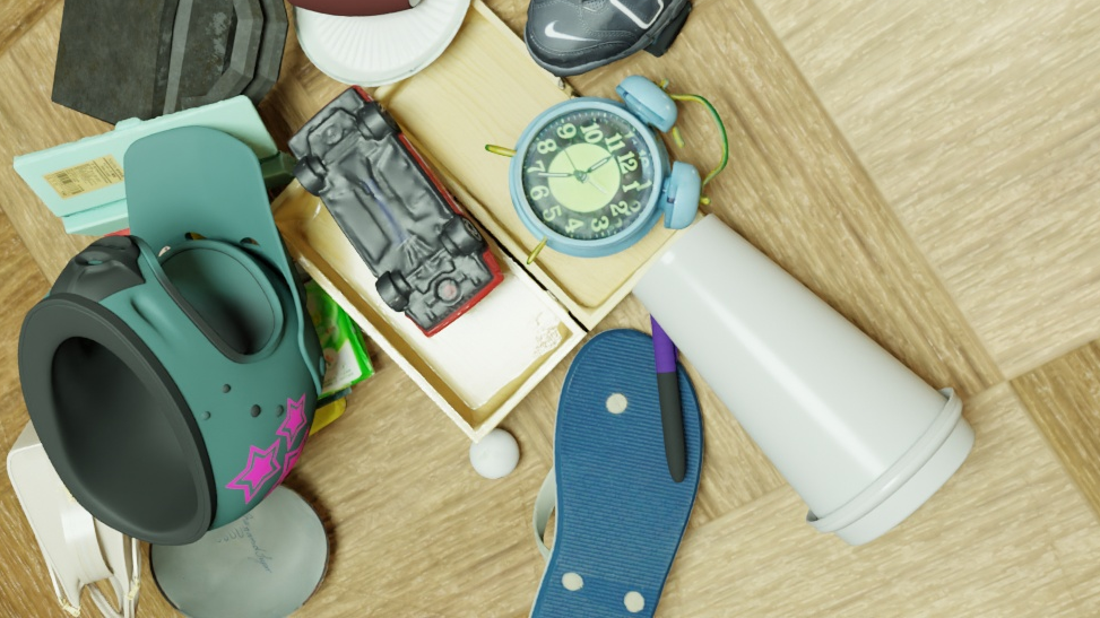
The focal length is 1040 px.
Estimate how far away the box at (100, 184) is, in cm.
81.6
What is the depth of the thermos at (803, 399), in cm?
71.7
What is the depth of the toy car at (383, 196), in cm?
76.1
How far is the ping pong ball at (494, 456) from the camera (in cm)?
84.0
